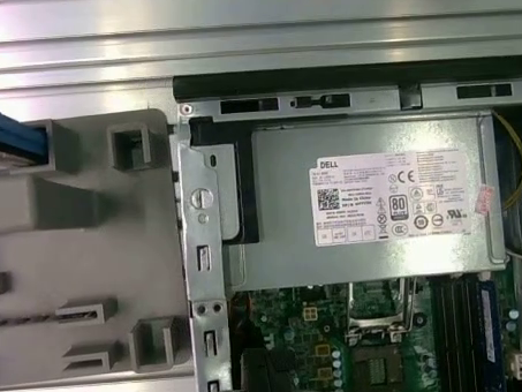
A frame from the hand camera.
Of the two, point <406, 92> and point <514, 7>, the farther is point <514, 7>.
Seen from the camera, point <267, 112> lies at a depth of 8.4 inches.
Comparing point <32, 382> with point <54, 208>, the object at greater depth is point <32, 382>.
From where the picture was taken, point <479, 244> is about 9.0 inches away.
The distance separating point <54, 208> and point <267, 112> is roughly 5.4 inches.
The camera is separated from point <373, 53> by 15.4 inches.
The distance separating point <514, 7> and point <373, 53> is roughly 5.1 inches.
